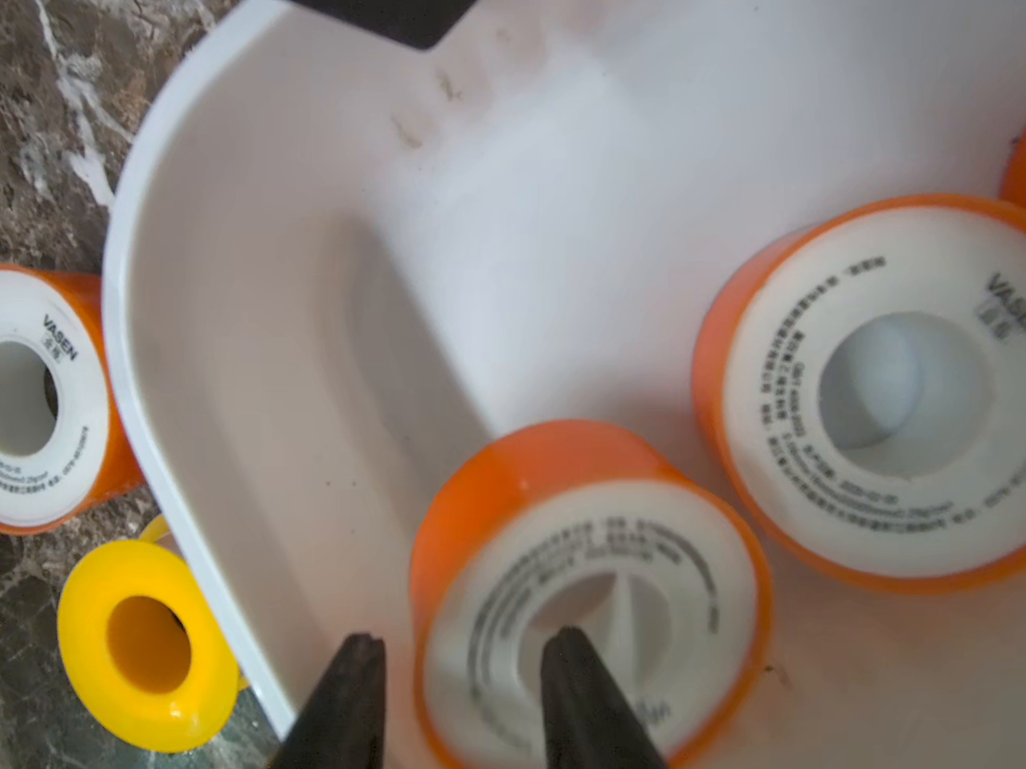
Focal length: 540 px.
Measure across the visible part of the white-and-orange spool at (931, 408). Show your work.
True span: about 7.2 cm
Endpoints: (858, 209), (995, 578)
Span in the image = sqrt((995 - 858)^2 + (578 - 209)^2) = 394 px
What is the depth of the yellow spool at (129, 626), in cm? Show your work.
True span: about 5.7 cm
Endpoints: (92, 552), (192, 748)
Span in the image = sqrt((192 - 92)^2 + (748 - 552)^2) = 220 px
Depth = focal length * true span / span in the image = 540 * 5.7 / 220 = 14.0 cm
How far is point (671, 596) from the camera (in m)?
0.103
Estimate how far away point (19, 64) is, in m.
0.169
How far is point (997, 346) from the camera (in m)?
0.100
